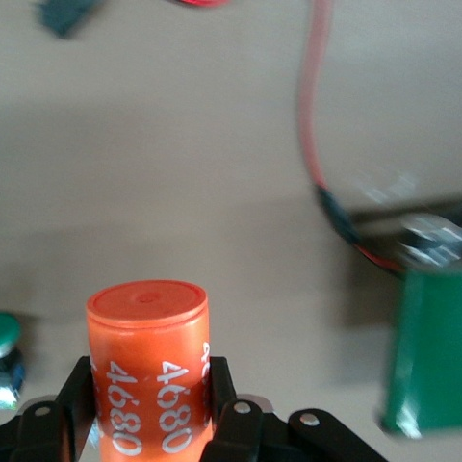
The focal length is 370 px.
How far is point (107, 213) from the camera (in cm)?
27.7
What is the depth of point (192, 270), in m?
0.300
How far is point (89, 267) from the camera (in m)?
0.295
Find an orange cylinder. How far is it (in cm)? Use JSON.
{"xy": [149, 346], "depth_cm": 12.3}
